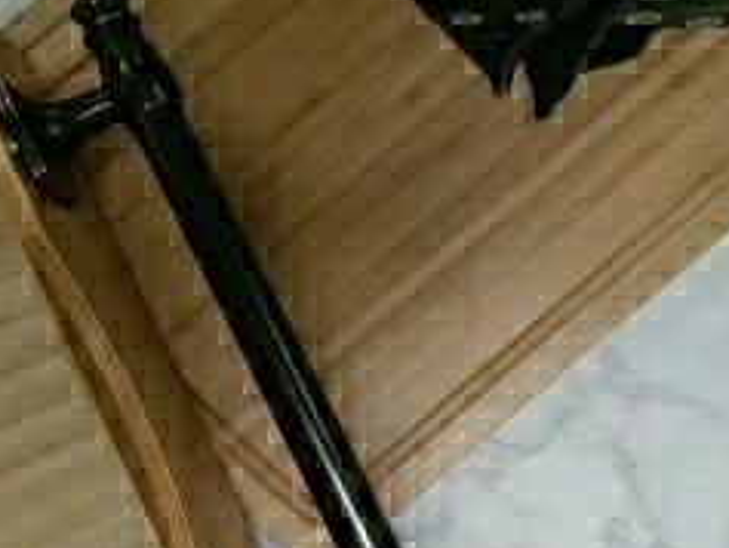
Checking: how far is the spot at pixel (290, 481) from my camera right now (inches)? 16.7in
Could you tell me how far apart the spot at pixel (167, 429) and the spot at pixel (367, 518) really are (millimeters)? 85mm
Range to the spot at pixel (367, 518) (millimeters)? 351mm
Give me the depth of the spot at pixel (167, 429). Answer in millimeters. 368mm
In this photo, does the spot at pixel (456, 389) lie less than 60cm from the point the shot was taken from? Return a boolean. true
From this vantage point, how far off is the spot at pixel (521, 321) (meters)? 0.431m
